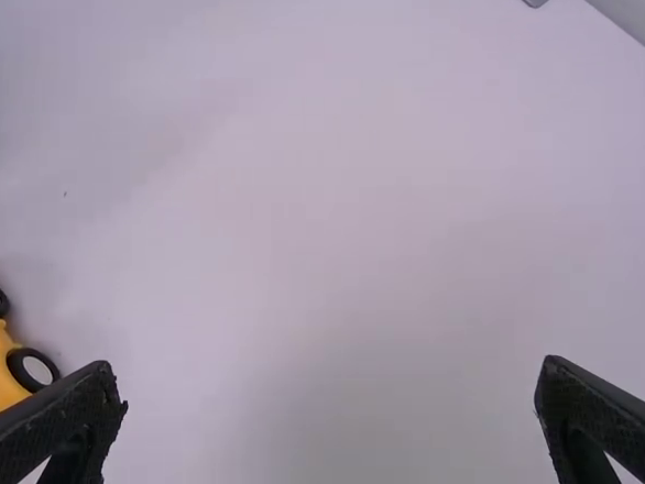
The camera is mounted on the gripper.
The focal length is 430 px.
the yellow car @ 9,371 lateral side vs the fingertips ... left
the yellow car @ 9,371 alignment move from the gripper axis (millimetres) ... left by 136; down by 63
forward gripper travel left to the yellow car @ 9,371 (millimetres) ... 66
